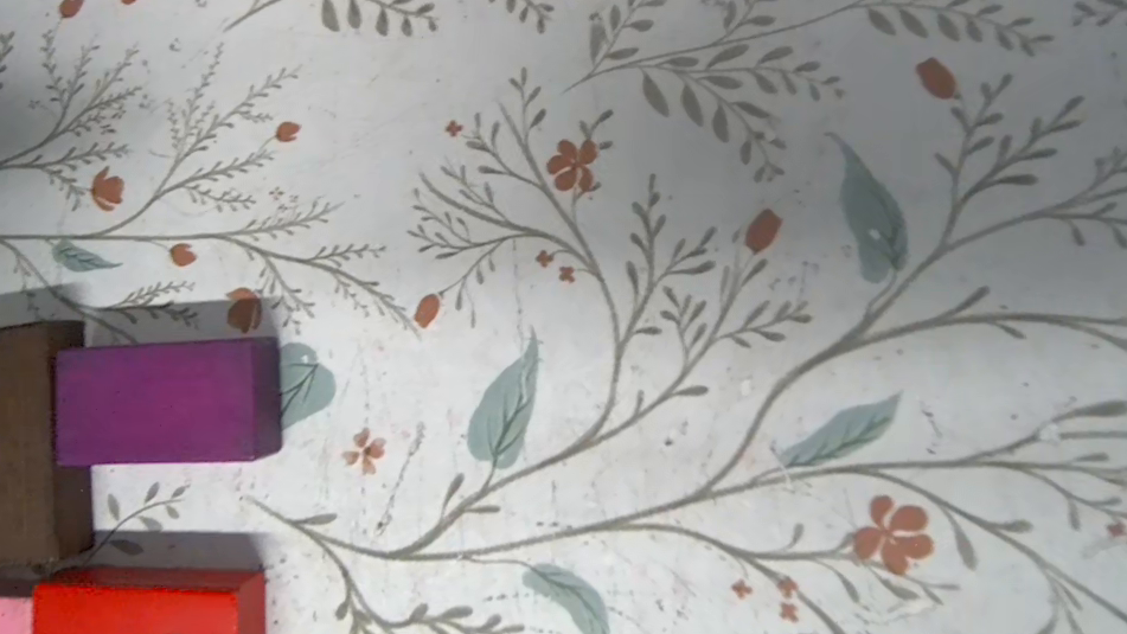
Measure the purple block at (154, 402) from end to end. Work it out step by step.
Real size ≈ 6.2 cm
Edges: (56, 406), (279, 398)
Apparent size = √((279 - 56)² + (406 - 398)²) = 223 px
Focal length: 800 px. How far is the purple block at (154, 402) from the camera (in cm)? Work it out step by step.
Distance from the camera = focal length · real size / apparent size = 800 · 6.2 / 223 = 22.2 cm
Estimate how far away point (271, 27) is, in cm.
22.7
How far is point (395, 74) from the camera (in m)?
0.22
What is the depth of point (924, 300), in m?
0.18
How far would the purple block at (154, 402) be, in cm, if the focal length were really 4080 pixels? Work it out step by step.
Distance from the camera = focal length · real size / apparent size = 4080 · 6.2 / 223 = 113.4 cm
